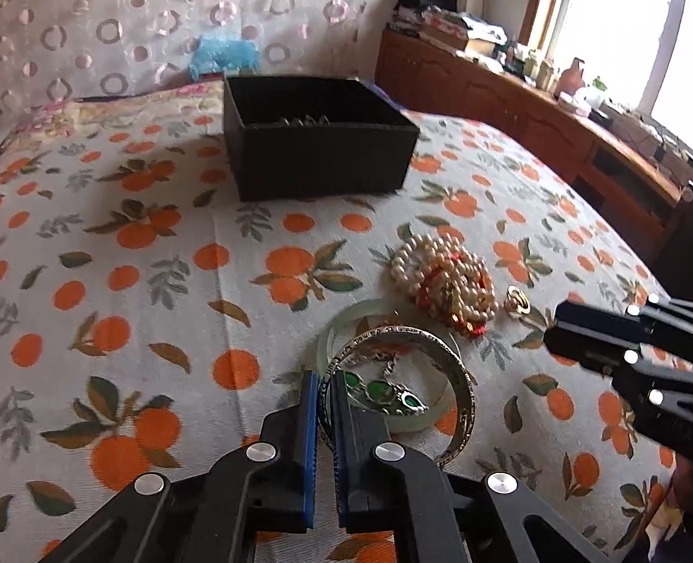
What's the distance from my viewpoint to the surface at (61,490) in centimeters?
9.2 cm
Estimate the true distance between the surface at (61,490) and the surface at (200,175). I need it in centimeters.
23.1 cm
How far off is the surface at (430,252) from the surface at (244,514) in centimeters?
18.8 cm
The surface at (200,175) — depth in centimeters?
25.1 cm
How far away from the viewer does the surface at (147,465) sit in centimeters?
11.2 cm
